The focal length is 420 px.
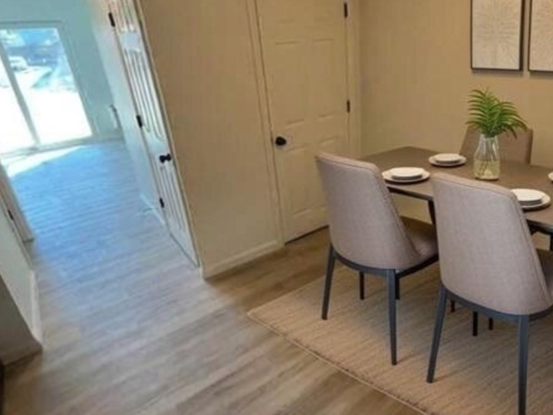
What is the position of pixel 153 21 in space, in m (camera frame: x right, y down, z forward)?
(-0.68, -1.07, 2.54)

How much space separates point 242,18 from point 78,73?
19.0ft

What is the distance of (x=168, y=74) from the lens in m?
2.66

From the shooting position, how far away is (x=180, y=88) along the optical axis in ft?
8.88

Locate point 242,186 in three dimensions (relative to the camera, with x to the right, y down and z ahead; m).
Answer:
(-0.22, -0.15, 3.13)

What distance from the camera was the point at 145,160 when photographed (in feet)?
12.9

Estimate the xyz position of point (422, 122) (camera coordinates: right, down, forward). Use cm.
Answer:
(112, -65, 309)

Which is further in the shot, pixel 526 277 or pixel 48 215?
pixel 48 215

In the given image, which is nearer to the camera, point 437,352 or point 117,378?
point 437,352

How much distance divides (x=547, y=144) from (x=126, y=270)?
3.03m

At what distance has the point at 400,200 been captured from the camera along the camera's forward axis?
11.5 feet

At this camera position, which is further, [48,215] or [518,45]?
[48,215]

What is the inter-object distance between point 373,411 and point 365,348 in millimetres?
396

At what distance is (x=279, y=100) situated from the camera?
3.13 meters

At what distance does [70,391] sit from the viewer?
2.25 metres

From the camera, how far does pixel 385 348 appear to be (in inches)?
85.0

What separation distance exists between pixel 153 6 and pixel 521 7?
6.97 feet

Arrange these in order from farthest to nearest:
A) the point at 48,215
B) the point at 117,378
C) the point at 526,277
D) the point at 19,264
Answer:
the point at 48,215
the point at 19,264
the point at 117,378
the point at 526,277

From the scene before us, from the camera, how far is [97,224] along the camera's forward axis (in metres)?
4.31

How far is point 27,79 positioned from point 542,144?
25.4ft

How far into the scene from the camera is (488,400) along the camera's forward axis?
1.75 m

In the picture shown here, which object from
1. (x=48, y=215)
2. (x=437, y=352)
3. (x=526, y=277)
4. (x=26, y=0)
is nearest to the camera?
(x=526, y=277)

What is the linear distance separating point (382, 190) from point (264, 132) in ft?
4.97
